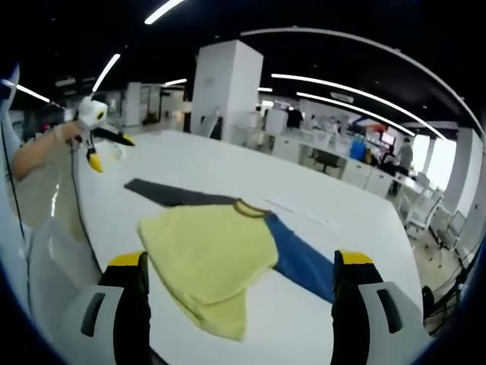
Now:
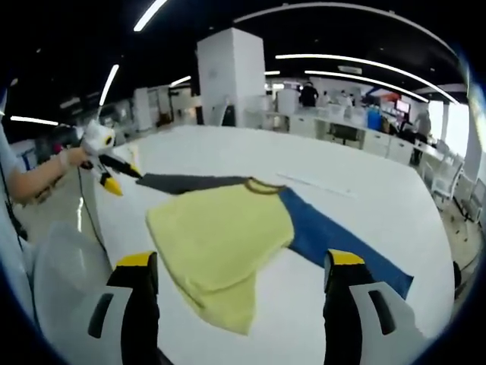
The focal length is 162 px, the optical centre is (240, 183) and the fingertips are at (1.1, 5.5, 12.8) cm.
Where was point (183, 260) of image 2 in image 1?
[178, 274]
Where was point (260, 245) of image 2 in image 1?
[248, 265]
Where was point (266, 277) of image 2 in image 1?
[255, 294]
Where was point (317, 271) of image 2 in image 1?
[301, 291]
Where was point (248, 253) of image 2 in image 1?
[238, 272]
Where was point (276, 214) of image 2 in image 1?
[262, 238]
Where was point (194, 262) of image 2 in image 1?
[189, 277]
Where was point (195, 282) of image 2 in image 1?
[193, 296]
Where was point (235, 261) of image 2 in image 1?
[228, 279]
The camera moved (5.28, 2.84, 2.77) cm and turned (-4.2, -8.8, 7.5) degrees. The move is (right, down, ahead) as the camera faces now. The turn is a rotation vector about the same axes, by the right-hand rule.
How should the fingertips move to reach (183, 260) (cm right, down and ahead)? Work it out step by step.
Same point in image 1: (178, 274)
Lens distortion: large, but it has little effect on this depth
Corrected for the turn = (178, 274) rotated by (4.2, 8.8, -7.5) degrees = (217, 261)
Disparity in x = 217 − 183 = 34 px
Pixels from centre = 217 − 240 = -23 px
Depth = (focal length × move right − pixels from centre × move ahead) ÷ disparity = (162 × 5.28 − (-23) × 2.77) ÷ 34 = (855.36 − (-63.71)) ÷ 34 = 919.07 ÷ 34 = 27.0 cm
Right of the camera ≈ -10.8 cm
Down from the camera ≈ 14.7 cm
Offset = (right, down, depth) − fingertips = (-10.8, 14.7, 27.0) − (1.1, 5.5, 12.8) = (-11.9, 9.2, 14.2) cm
Between the fingers? no
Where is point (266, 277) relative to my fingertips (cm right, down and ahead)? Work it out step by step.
Same point in image 1: (255, 294)
Lens distortion: too large to triangulate
Depth ≈ 24.5 cm
Right of the camera ≈ 4.5 cm
Down from the camera ≈ 16.4 cm
Offset = (right, down, depth) − fingertips = (4.5, 16.4, 24.5) − (1.1, 5.5, 12.8) = (3.4, 10.9, 11.7) cm
Between the fingers? no
